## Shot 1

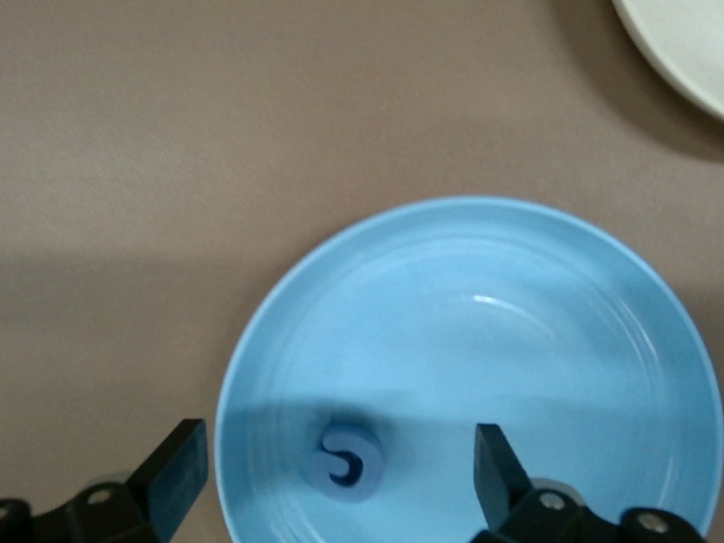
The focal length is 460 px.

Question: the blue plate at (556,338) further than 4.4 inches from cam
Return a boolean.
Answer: true

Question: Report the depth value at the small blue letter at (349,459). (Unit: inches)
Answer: Maybe 7.7 inches.

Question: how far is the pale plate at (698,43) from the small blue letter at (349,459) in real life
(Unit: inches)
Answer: Looks like 8.9 inches.

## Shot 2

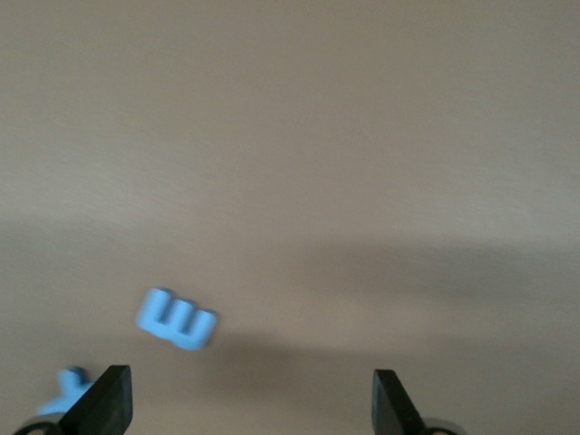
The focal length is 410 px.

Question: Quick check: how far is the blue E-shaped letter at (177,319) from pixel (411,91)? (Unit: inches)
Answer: About 7.2 inches.

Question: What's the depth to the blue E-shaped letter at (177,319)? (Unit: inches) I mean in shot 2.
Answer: The depth is 8.8 inches.

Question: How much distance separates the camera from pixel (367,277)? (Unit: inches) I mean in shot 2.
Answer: 9.1 inches, roughly.

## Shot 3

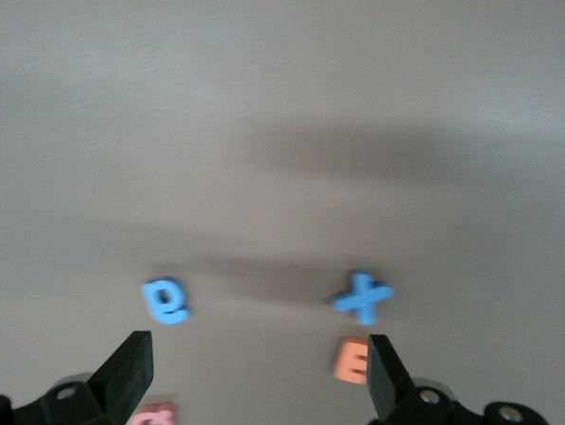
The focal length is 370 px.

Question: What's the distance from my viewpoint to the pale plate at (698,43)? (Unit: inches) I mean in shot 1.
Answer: The pale plate at (698,43) sits about 7.3 inches away.

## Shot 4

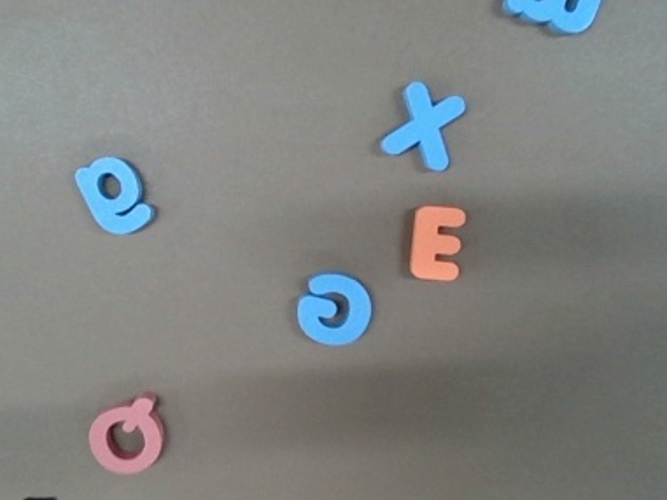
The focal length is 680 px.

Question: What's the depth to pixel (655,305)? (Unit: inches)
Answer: About 12.3 inches.

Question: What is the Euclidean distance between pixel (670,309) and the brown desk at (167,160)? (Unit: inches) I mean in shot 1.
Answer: My estimate is 8.3 inches.

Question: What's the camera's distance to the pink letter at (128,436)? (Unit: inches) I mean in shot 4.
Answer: 12.0 inches from the camera.

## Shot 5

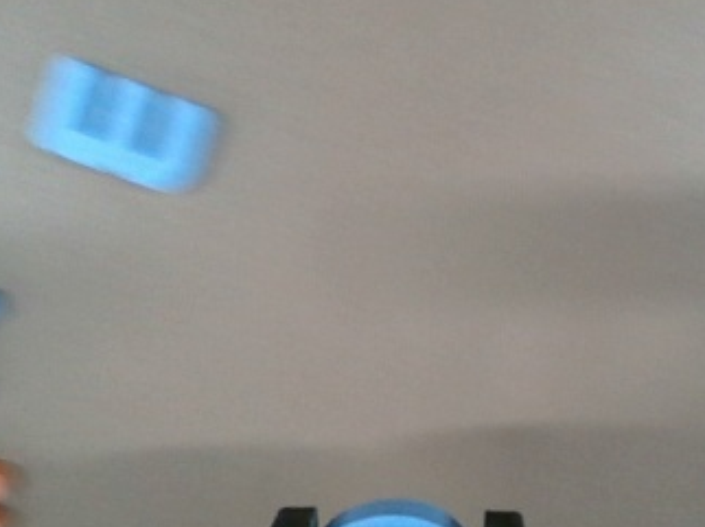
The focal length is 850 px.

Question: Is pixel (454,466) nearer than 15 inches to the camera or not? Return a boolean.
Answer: true

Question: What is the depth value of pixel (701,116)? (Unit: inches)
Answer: 8.6 inches.

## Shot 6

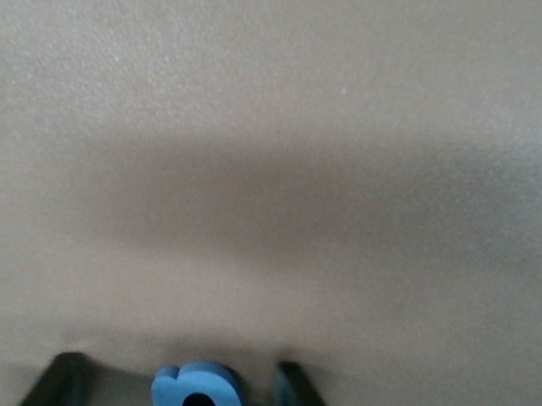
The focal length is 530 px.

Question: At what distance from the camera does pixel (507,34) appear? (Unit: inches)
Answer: Close to 5.5 inches.

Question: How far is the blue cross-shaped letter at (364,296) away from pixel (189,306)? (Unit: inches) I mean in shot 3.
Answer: Estimated: 4.8 inches.

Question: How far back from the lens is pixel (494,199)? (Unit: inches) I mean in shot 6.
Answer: I'd estimate 5.8 inches.

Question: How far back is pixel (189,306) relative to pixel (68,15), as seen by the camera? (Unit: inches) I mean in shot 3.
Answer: By about 1.8 inches.

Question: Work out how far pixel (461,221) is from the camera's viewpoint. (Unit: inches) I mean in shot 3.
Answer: Depth: 9.5 inches.

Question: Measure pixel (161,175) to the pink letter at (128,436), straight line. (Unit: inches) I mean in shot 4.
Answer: Roughly 4.8 inches.

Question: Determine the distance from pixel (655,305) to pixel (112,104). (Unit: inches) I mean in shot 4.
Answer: roughly 10.1 inches

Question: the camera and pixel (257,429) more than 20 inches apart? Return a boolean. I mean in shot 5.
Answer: false

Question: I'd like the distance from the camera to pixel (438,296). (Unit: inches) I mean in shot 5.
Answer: It's roughly 8.9 inches from the lens.

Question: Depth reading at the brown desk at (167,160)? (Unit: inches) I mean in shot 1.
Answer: Somewhere near 7.7 inches.

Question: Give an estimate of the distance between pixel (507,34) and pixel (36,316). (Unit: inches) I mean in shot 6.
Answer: Roughly 5.8 inches in a straight line.

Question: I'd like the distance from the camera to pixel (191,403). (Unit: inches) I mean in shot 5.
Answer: Depth: 9.2 inches.

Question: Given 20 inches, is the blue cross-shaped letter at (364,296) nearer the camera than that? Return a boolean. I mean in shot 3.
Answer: true

